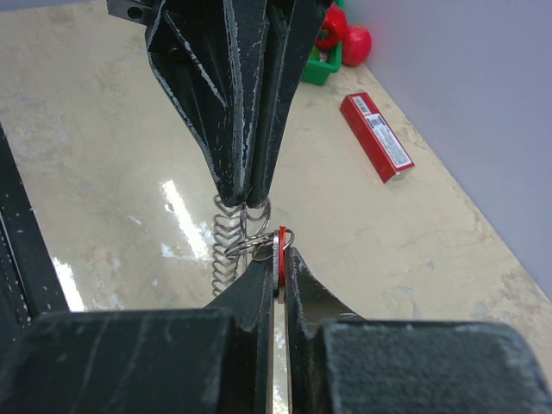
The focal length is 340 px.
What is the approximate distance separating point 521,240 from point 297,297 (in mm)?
692

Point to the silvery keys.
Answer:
(226, 237)

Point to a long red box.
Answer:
[377,137]

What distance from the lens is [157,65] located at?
145 mm

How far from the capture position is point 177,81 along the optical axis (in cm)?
14.7

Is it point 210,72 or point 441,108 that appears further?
point 441,108

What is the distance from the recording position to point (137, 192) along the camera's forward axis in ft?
1.723

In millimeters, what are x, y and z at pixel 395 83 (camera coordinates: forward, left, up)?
(729, -243, 278)

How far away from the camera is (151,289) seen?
47.1 centimetres

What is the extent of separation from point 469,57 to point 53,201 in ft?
2.335

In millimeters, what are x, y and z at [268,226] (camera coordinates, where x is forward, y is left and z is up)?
(552, 23, -23)

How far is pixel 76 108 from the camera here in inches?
22.12

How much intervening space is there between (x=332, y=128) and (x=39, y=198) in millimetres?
509

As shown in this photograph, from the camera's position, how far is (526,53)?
510mm

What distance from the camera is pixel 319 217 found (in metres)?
0.580

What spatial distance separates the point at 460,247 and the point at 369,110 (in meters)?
0.308

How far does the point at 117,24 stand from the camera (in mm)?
659

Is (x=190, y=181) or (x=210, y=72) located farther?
(x=190, y=181)

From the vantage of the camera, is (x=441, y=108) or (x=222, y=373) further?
(x=441, y=108)
